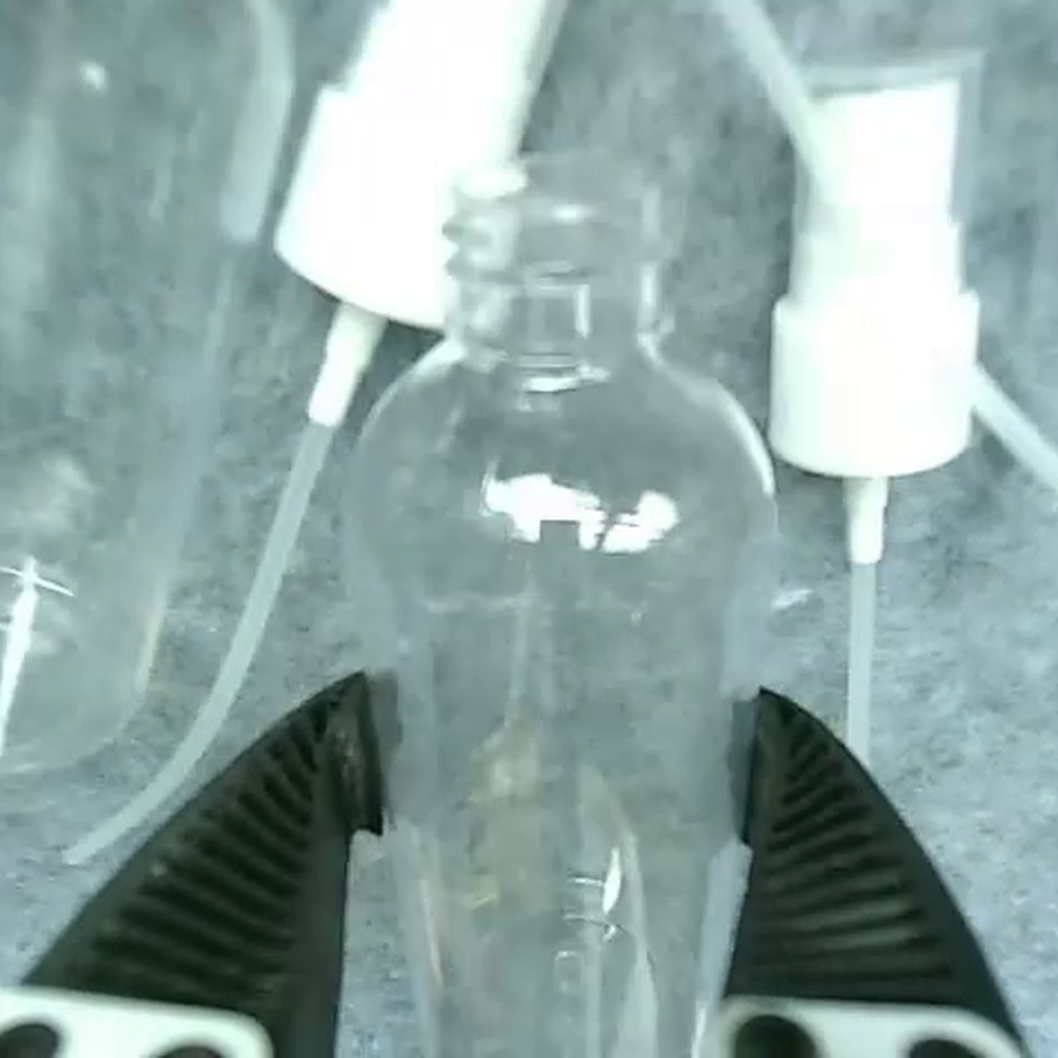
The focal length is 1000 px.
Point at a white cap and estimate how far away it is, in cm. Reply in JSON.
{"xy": [438, 92], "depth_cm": 9.9}
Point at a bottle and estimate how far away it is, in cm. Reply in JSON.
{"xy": [32, 174], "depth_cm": 11.6}
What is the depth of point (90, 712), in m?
0.156
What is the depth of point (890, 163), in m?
0.102
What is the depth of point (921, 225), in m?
0.106
